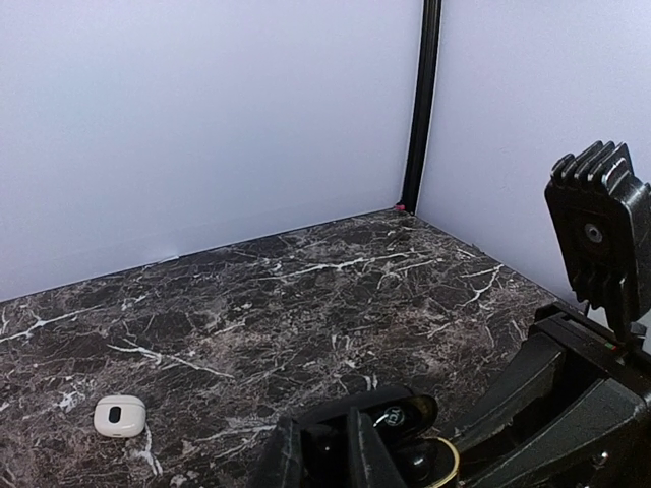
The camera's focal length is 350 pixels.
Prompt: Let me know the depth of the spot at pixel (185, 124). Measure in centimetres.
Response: About 50.5 centimetres

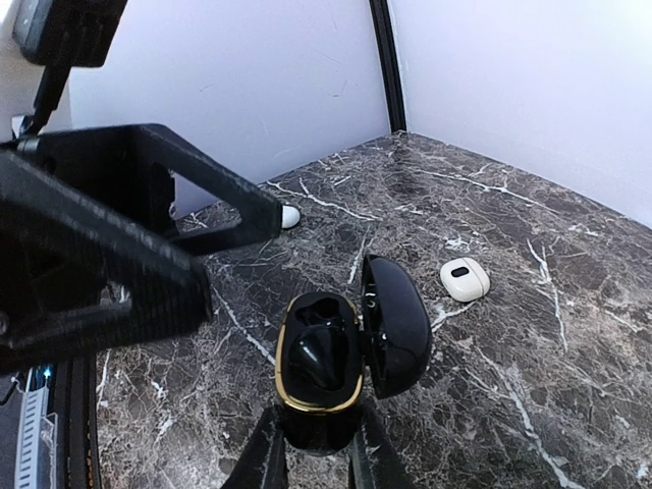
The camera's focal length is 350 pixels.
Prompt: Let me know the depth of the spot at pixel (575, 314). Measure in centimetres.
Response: About 27.5 centimetres

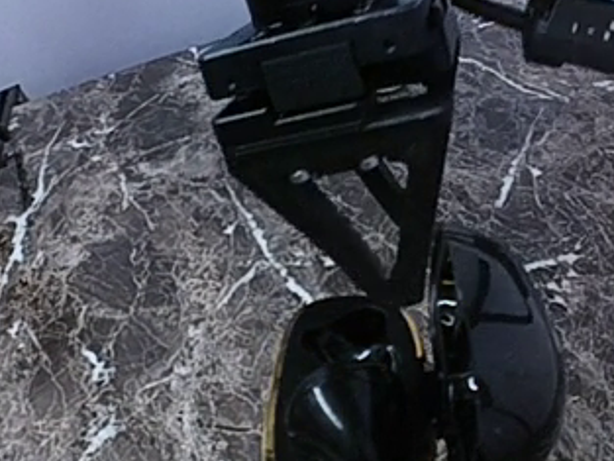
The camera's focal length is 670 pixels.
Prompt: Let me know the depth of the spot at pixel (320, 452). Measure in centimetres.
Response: About 8.0 centimetres

